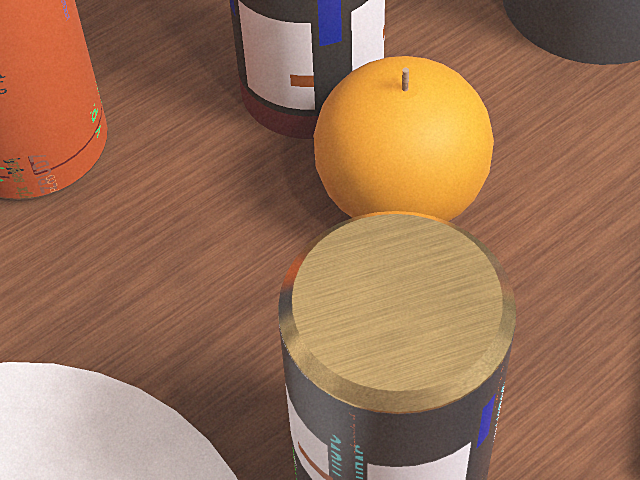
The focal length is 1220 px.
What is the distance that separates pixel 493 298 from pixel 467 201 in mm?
140

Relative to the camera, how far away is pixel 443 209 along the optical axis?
466 mm

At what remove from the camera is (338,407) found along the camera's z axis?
0.329 meters

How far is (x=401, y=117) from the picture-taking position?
45.3 cm

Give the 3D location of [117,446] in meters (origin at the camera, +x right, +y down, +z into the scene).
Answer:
(-0.072, 0.073, 0.436)

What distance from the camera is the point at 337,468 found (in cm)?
36.1

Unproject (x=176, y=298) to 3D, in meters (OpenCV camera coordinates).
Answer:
(-0.057, 0.023, 0.485)

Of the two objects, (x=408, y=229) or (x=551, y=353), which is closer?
(x=408, y=229)

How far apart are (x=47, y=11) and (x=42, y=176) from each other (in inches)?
3.19

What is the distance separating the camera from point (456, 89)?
1.523 ft

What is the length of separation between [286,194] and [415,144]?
8.2cm

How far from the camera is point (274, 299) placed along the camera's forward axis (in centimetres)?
48.4

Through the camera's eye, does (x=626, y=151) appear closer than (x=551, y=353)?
No

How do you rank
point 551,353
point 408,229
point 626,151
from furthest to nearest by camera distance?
point 626,151, point 551,353, point 408,229

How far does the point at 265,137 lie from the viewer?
0.533 m

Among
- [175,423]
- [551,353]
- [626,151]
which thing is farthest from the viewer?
[626,151]

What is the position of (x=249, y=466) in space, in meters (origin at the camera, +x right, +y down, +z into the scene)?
(-0.025, 0.082, 0.442)

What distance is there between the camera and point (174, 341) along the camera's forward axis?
1.555ft

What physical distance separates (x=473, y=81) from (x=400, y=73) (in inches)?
3.63

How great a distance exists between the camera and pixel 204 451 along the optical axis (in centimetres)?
42.9

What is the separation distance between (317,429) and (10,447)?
144 mm

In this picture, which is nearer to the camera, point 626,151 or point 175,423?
point 175,423

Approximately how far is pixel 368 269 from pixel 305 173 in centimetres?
18.2
